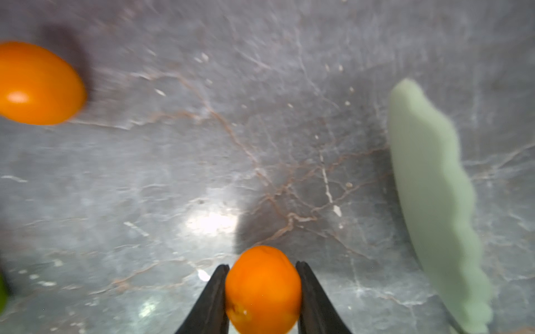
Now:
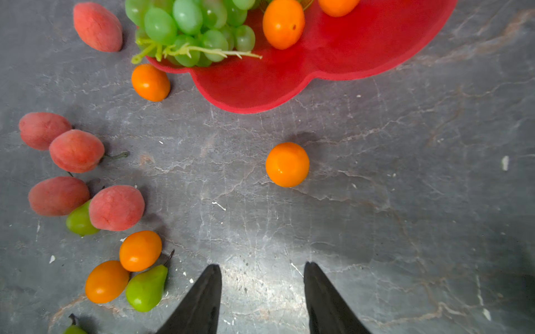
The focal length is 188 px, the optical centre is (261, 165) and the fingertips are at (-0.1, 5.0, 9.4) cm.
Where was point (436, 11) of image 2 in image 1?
out of view
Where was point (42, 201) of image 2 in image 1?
out of view
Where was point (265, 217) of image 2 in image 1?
[72, 175]
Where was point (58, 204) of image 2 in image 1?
out of view
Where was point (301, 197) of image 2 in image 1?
[103, 133]
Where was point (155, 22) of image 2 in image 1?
out of view
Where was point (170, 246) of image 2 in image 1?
out of view
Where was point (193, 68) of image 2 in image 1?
out of view
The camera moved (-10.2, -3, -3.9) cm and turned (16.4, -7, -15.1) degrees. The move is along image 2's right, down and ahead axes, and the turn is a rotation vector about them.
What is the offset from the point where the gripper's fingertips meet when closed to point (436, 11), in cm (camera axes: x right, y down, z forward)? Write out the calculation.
Same point in image 1: out of view, so can't triangulate
Depth ~ 9.4 cm
Right of the camera ~ 8.8 cm
Down from the camera ~ -7.3 cm
From the fingertips = (right, down, depth) - fingertips = (8.8, -7.3, 9.4) - (-0.1, 5.0, 9.4) = (8.9, -12.3, 0.0) cm
Is that point where the fingertips would close? no
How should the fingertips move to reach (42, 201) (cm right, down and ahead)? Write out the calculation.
Same point in image 1: out of view, so can't triangulate
Depth ~ 18.5 cm
Right of the camera ~ -21.6 cm
Down from the camera ~ 3.3 cm
From the fingertips = (right, down, depth) - fingertips = (-21.6, 3.3, 18.5) - (-0.1, 5.0, 9.4) = (-21.5, -1.7, 9.1) cm
Is that point where the fingertips would close? no
